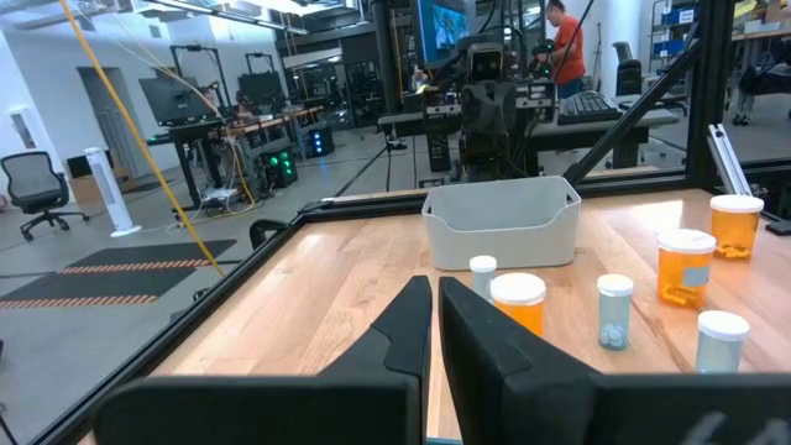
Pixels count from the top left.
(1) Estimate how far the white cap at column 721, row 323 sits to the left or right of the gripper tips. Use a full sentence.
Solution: The side-to-side move that centers the gripper on the white cap at column 721, row 323 is 20.4 centimetres right.
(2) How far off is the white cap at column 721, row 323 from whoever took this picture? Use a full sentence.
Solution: In this image, the depth of the white cap at column 721, row 323 is roughly 26.3 centimetres.
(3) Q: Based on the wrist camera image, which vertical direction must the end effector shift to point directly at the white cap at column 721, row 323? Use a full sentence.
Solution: In the camera picture, the jaws need to travel toward the white cap at column 721, row 323 by going down.
